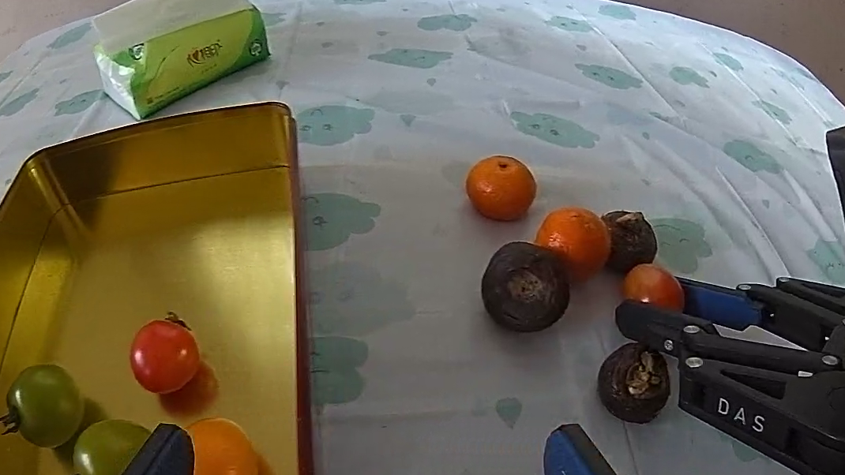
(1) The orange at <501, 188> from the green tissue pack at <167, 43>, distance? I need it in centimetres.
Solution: 27.8 cm
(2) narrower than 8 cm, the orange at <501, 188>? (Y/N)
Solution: Y
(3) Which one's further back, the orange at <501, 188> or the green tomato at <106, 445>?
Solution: the orange
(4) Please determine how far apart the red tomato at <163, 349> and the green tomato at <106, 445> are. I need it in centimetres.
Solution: 4.8 cm
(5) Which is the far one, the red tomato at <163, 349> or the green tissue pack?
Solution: the green tissue pack
